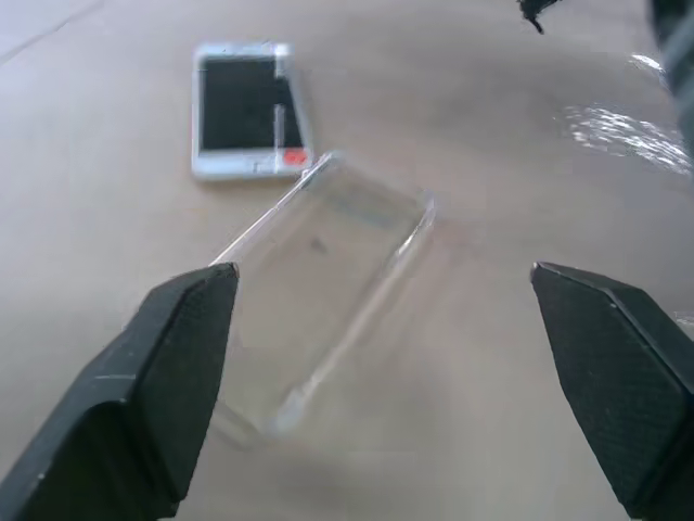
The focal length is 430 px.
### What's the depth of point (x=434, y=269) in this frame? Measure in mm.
170 mm

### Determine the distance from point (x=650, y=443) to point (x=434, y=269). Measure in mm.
111 mm

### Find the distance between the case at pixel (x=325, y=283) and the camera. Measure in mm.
158 mm

